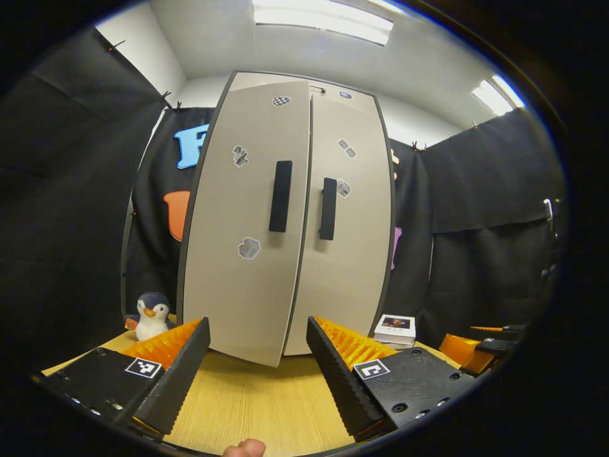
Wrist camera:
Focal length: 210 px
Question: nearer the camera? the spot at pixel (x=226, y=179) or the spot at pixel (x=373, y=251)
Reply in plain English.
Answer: The spot at pixel (x=226, y=179) is nearer.

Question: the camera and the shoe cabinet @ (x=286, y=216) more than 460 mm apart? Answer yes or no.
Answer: No

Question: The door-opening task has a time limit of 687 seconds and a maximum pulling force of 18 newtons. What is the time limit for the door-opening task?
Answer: The time limit for the task is 687 seconds.

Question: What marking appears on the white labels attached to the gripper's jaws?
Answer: The labels bear black-and-white square fiducial-style markers.

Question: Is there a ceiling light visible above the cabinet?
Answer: Yes, a lit ceiling light is visible above the cabinet.

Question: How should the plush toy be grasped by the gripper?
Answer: Gently, around its body.

